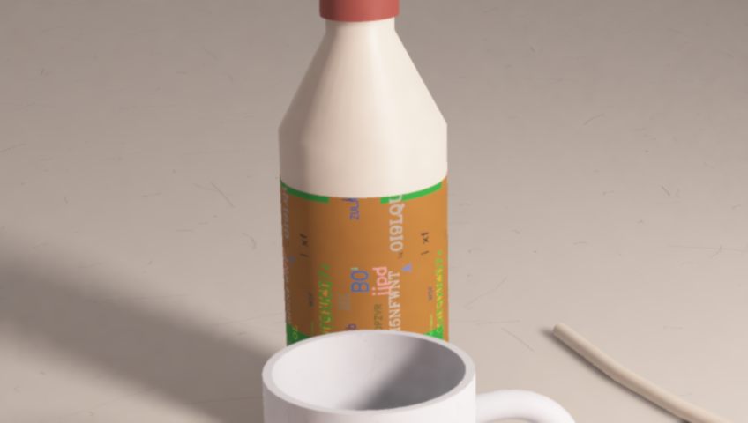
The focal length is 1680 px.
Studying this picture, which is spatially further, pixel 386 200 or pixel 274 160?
pixel 274 160

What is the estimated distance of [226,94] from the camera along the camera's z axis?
4.066ft

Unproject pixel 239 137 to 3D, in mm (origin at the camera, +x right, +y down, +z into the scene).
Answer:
(-90, -49, 1124)

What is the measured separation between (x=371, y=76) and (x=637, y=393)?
7.75 inches

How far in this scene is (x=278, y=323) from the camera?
2.634ft

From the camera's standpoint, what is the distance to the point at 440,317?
653 millimetres

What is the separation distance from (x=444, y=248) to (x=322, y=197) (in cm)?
5.6

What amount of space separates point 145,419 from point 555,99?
0.58 m

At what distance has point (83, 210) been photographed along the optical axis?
0.98 m

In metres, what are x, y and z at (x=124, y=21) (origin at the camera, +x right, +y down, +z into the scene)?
(-0.223, -0.170, 1.508)

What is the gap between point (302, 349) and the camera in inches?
22.01

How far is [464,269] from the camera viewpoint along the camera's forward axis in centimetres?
87.0

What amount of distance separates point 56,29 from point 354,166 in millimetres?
918

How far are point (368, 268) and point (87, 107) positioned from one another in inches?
24.69

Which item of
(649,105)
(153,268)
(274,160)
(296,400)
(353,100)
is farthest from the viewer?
(649,105)

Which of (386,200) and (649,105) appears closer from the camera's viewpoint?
(386,200)

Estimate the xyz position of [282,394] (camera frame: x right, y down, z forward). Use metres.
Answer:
(-0.028, 0.057, 0.521)

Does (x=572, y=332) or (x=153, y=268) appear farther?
(x=153, y=268)

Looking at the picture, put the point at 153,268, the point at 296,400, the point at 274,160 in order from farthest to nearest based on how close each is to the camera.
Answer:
the point at 274,160
the point at 153,268
the point at 296,400

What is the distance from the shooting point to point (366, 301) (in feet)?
2.07

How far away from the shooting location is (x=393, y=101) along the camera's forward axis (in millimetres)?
620

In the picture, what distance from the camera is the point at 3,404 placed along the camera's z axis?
72.1cm

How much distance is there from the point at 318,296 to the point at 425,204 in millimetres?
54
